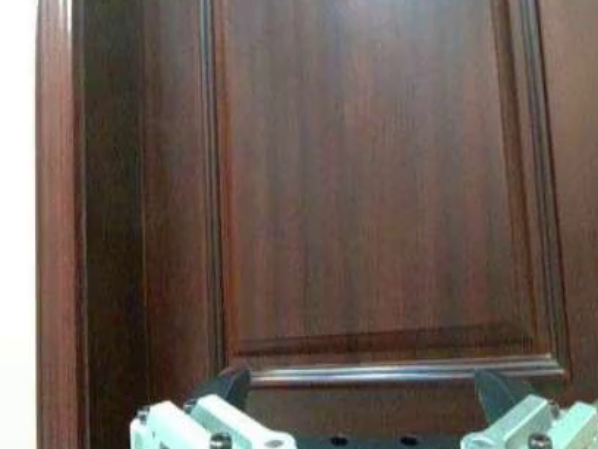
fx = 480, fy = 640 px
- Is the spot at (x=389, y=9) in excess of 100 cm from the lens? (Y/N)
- N
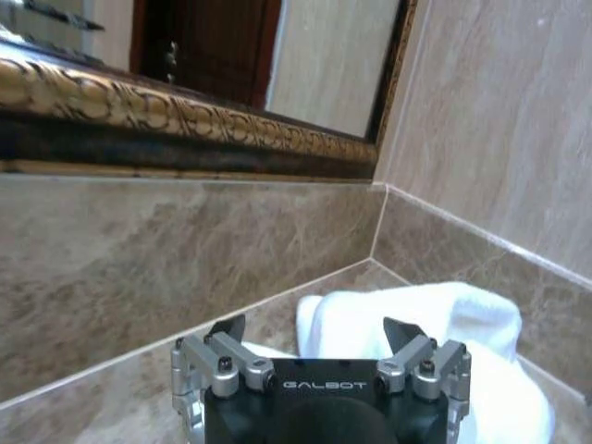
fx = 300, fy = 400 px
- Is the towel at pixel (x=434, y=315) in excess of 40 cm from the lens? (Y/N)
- N
